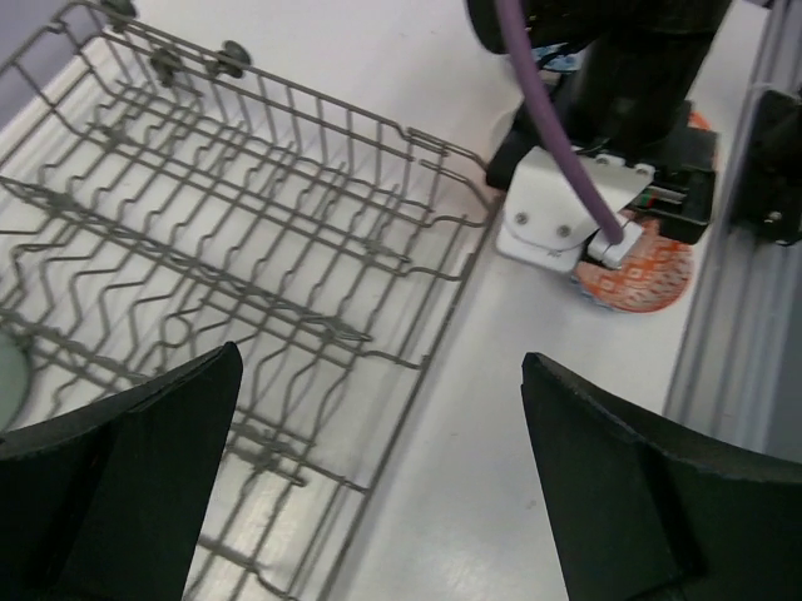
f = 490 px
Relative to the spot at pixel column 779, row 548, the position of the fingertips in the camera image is higher.
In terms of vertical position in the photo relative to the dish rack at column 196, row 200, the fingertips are further down.
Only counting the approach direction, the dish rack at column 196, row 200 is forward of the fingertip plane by 299 millimetres.
